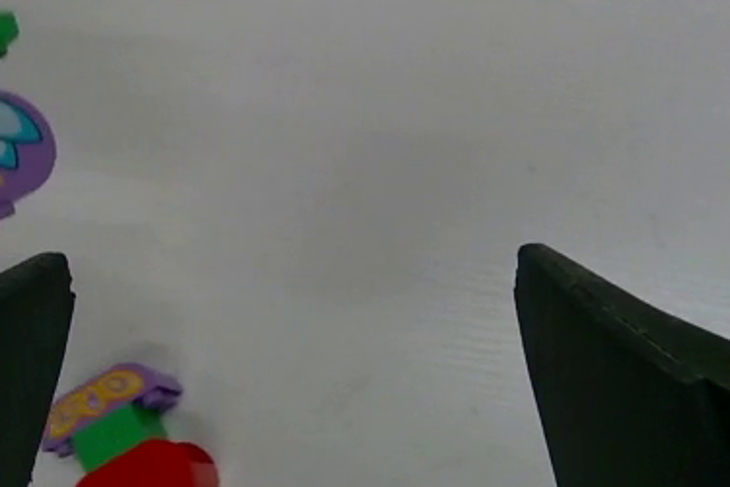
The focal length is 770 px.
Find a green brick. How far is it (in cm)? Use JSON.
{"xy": [131, 423], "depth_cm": 34.7}
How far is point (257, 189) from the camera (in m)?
0.41
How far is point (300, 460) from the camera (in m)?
0.35
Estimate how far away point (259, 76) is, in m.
0.44
